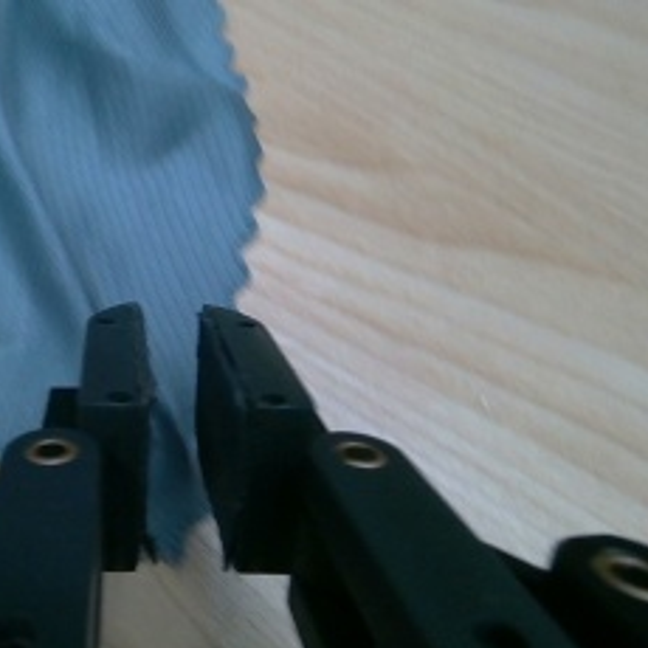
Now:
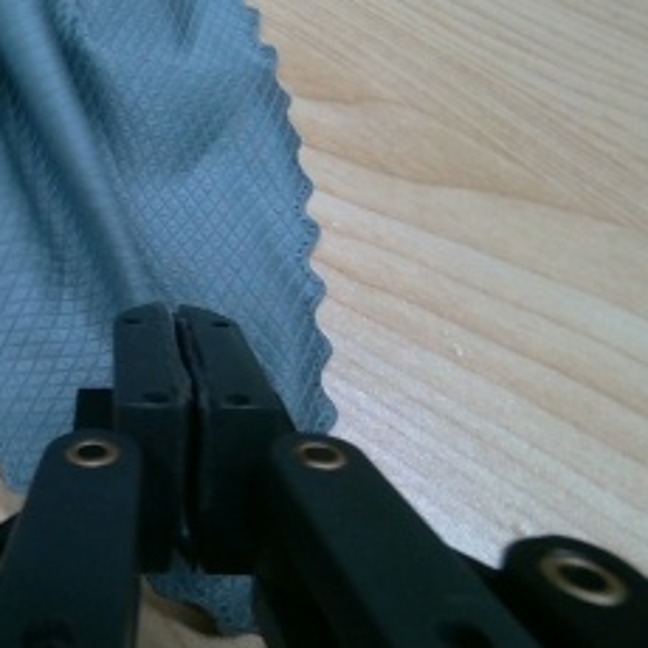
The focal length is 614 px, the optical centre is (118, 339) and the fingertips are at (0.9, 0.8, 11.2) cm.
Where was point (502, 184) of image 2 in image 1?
[522, 246]
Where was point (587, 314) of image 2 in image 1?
[604, 369]
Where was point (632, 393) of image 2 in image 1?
out of view
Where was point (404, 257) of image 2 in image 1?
[431, 313]
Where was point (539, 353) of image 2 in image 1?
[560, 405]
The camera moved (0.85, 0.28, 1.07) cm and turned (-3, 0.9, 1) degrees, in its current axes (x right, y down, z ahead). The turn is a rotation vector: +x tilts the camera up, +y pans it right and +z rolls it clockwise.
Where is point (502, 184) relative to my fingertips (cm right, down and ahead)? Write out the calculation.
Same point in image 1: (522, 246)
Lens distortion: small
With the camera's turn undone = (522, 246) rotated by (3, -0.9, -1) degrees = (510, 207)
Shift in y = 207 − 184 = 23 px
Pixels from centre = 207 − 339 = -132 px
Depth = (focal length × move down − pixels from centre × move ahead) ÷ shift = (614 × 0.28 − (-132) × 1.07) ÷ 23 = (171.92 − (-141.24)) ÷ 23 = 313.16 ÷ 23 = 13.6 cm
Right of the camera = (x − centre x) × depth ÷ focal length = (502 − 118) × 13.6 ÷ 614 = 8.5 cm
Down from the camera = (y − centre y) × depth ÷ focal length = (184 − 339) × 13.6 ÷ 614 = -3.4 cm
From the fingertips = (right, down, depth) − fingertips = (8.5, -3.4, 13.6) − (0.9, 0.8, 11.2) = (7.6, -4.2, 2.4) cm
Between the fingers? no
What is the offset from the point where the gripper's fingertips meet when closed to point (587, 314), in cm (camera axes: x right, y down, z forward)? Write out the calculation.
Same point in image 1: (604, 369)
Lens distortion: small
With the camera's turn undone = (604, 369) rotated by (3, -0.9, -1) degrees = (588, 328)
Shift in y = 328 − 314 = 14 px
Pixels from centre = 328 − 339 = -11 px
Depth = (focal length × move down − pixels from centre × move ahead) ÷ shift = (614 × 0.28 − (-11) × 1.07) ÷ 14 = (171.92 − (-11.77)) ÷ 14 = 183.69 ÷ 14 = 13.1 cm
Right of the camera = (x − centre x) × depth ÷ focal length = (587 − 118) × 13.1 ÷ 614 = 10.0 cm
Down from the camera = (y − centre y) × depth ÷ focal length = (314 − 339) × 13.1 ÷ 614 = -0.5 cm
From the fingertips = (right, down, depth) − fingertips = (10.0, -0.5, 13.1) − (0.9, 0.8, 11.2) = (9.1, -1.3, 1.9) cm
Between the fingers? no
